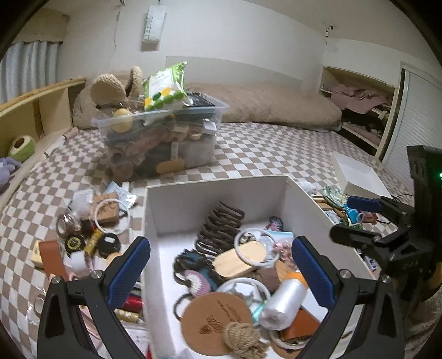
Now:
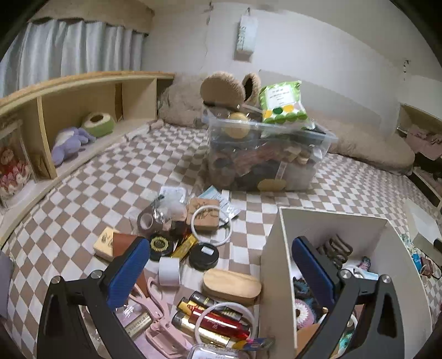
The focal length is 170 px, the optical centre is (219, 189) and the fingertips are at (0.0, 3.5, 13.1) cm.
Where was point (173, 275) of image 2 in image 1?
[81, 265]
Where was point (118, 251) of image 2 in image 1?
[43, 256]
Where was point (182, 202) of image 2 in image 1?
[90, 202]
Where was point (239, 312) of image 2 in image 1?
[139, 288]
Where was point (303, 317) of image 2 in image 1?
[196, 287]
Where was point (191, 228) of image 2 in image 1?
[95, 223]
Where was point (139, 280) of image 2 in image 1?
[64, 276]
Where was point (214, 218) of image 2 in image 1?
[113, 209]
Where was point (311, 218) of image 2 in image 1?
[188, 191]
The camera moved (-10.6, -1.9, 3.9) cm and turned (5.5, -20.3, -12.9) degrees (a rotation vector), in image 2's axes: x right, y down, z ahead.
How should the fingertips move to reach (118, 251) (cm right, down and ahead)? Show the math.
Same point in image 1: (43, 256)
Lens distortion: too large to triangulate
Estimated depth ≈ 20.3 cm
Right of the camera ≈ -14.7 cm
Down from the camera ≈ 8.9 cm
From the fingertips = (right, down, depth) - fingertips = (-14.7, 8.9, 20.3) - (0.0, 3.5, 13.1) = (-14.7, 5.4, 7.2) cm
Is that point where the fingertips would close? no
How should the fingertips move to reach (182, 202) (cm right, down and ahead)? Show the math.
Same point in image 1: (90, 202)
Lens distortion: too large to triangulate
Estimated depth ≈ 34.8 cm
Right of the camera = (x - centre x) * depth / focal length = (182 - 219) * 34.8 / 170 = -7.6 cm
Down from the camera = (y - centre y) * depth / focal length = (202 - 189) * 34.8 / 170 = 2.7 cm
From the fingertips = (right, down, depth) - fingertips = (-7.6, 2.7, 34.8) - (0.0, 3.5, 13.1) = (-7.6, -0.8, 21.7) cm
Is that point where the fingertips would close? no
